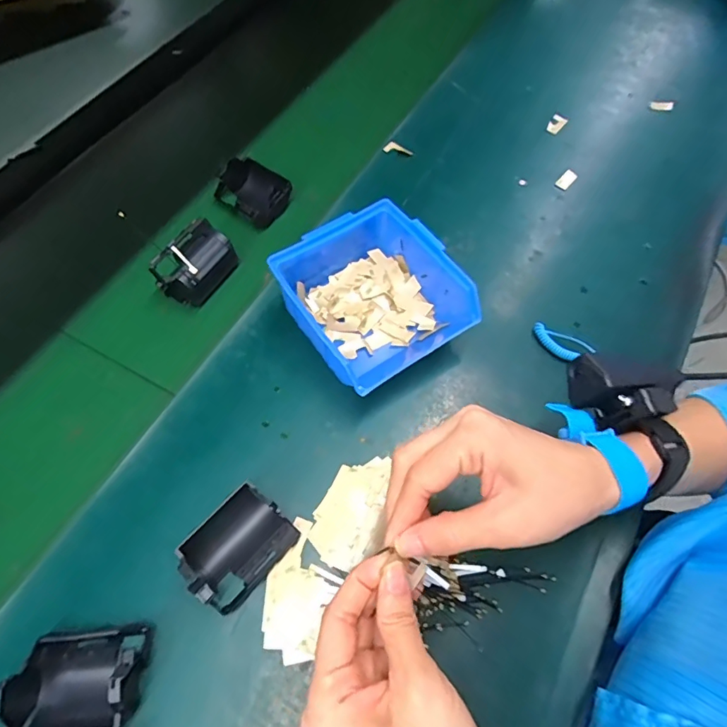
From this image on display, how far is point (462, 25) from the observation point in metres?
0.736

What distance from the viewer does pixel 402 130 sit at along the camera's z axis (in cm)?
54.1

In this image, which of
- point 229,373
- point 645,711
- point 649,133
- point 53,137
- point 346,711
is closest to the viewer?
point 346,711

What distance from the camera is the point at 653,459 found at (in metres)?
0.279

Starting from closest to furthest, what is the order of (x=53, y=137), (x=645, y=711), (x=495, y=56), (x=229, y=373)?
1. (x=645, y=711)
2. (x=229, y=373)
3. (x=495, y=56)
4. (x=53, y=137)

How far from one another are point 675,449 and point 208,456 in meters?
0.320

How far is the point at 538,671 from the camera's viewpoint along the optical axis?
0.316 metres

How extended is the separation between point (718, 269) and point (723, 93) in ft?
2.750

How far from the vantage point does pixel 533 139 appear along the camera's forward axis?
1.831ft

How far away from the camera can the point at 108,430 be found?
15.41 inches

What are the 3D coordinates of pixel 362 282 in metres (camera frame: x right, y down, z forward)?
(-0.001, -0.072, 0.430)

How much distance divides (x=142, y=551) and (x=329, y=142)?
62.6 cm

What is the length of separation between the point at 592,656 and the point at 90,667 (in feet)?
1.067

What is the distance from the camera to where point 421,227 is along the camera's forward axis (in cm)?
39.9

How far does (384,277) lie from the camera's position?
0.432m

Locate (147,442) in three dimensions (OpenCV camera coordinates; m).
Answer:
(-0.169, 0.062, 0.376)

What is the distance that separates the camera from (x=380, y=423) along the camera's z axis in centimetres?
38.8

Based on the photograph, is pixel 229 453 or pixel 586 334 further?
pixel 586 334

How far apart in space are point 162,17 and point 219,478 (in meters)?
1.072

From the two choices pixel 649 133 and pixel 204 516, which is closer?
pixel 204 516

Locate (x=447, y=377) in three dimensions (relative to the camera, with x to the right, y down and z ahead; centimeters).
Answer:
(7.1, 1.2, 41.0)

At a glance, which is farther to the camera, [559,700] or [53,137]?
[53,137]

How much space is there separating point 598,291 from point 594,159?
17.9cm
